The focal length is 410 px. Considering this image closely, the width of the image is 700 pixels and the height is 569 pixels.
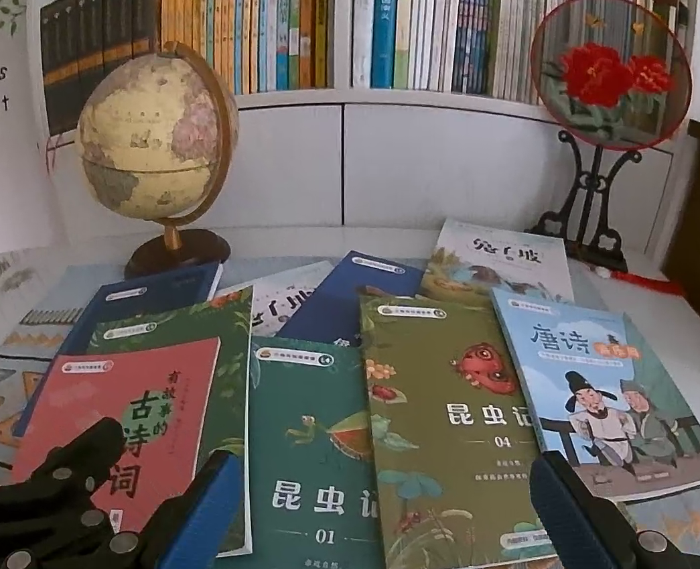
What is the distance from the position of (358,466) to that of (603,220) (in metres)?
0.463

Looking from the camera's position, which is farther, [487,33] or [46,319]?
[487,33]

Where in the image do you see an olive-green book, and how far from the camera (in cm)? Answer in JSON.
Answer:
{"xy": [447, 427], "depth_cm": 24.2}

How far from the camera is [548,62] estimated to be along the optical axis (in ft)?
1.385

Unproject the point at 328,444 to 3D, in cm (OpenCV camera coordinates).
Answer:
(-1.4, 9.6, 23.6)

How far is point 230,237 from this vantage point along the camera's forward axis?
1.818ft

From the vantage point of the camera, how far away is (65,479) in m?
0.093

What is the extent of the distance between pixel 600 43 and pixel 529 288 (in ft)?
1.081

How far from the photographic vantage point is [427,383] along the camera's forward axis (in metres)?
0.272

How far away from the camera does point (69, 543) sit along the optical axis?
0.071 metres

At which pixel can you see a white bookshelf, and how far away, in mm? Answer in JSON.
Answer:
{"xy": [343, 165], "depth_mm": 544}

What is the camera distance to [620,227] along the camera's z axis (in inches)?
21.44

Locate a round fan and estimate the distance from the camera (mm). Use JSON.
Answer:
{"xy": [611, 72], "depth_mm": 384}

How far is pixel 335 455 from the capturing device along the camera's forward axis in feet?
0.754

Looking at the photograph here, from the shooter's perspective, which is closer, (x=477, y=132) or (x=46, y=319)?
(x=46, y=319)

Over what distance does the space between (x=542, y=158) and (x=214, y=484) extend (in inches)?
22.00

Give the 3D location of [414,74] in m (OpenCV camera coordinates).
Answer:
(0.082, -0.293, 0.513)

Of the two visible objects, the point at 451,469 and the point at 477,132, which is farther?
the point at 477,132

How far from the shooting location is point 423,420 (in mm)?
245

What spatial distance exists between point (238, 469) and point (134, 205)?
1.208ft

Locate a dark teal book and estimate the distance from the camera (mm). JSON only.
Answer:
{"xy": [326, 514], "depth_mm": 200}

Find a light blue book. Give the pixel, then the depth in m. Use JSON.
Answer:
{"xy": [601, 393], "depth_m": 0.276}
